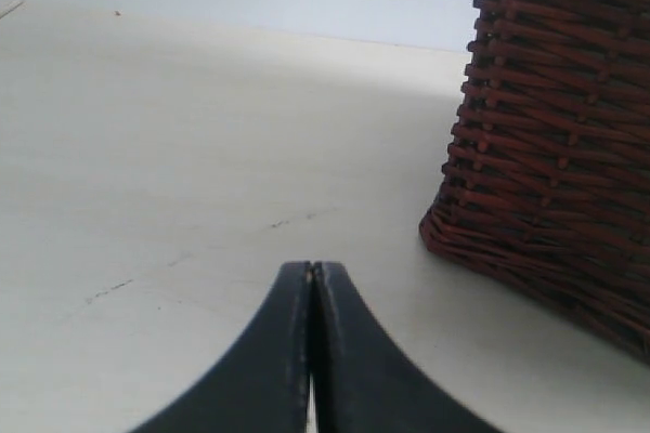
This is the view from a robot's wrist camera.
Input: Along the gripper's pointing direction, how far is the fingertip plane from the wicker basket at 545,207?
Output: 15.1cm
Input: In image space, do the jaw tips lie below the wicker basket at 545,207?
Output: Yes
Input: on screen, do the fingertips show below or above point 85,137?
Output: Below
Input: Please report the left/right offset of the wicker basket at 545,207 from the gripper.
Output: Right 12.0cm
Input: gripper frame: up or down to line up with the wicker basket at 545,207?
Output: Down
